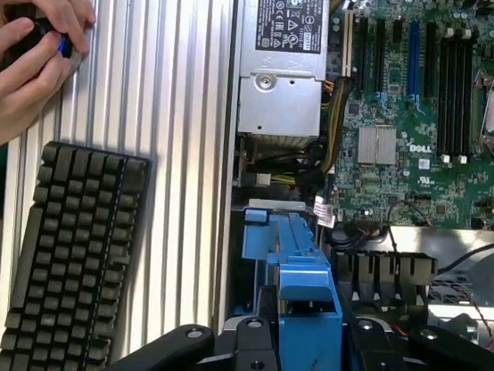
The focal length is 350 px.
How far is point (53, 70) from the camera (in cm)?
37.9
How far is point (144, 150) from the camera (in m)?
0.43
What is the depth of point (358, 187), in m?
0.41
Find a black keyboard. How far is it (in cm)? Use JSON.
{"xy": [88, 193], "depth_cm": 39.4}
